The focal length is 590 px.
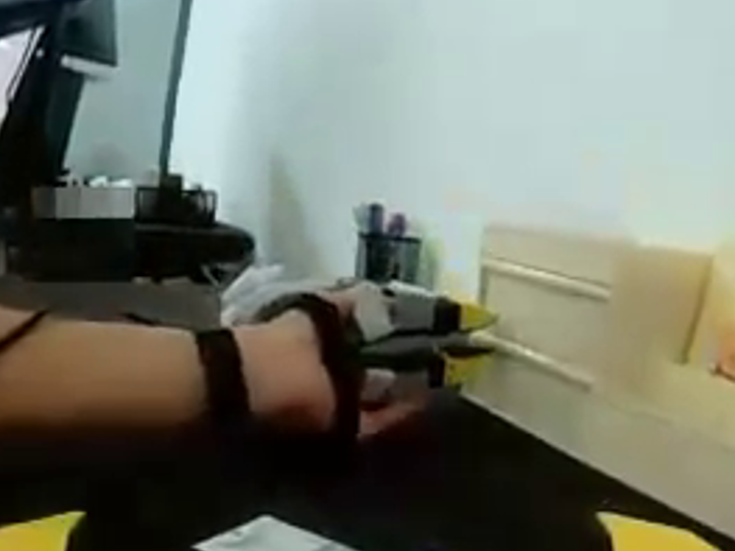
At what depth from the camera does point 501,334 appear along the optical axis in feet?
1.484

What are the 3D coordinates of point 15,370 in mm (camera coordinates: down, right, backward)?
(45, -162, -236)

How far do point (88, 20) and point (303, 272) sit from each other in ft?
2.559

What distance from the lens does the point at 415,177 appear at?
92.2cm

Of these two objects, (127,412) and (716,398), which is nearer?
(127,412)

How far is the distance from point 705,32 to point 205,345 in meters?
0.533

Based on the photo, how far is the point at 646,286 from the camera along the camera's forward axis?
37.5 cm

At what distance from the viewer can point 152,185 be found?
57.63 inches

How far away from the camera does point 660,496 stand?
315 mm

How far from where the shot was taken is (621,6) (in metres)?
0.567

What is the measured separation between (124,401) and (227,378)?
2.06 inches

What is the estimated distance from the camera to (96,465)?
289 mm

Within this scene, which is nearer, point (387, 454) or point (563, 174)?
point (387, 454)

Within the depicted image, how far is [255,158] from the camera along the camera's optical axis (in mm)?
1545

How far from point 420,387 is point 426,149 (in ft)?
1.866

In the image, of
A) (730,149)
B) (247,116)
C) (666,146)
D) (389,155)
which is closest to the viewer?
(730,149)

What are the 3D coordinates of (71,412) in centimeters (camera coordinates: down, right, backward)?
(6.5, -13.7, -24.6)

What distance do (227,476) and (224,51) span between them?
1.824 metres

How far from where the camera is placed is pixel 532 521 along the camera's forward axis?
0.958ft

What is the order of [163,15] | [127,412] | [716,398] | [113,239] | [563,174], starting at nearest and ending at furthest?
1. [127,412]
2. [716,398]
3. [563,174]
4. [113,239]
5. [163,15]

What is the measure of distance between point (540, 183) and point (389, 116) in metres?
0.380

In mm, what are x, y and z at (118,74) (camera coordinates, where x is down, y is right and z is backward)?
(-890, -1104, -2356)
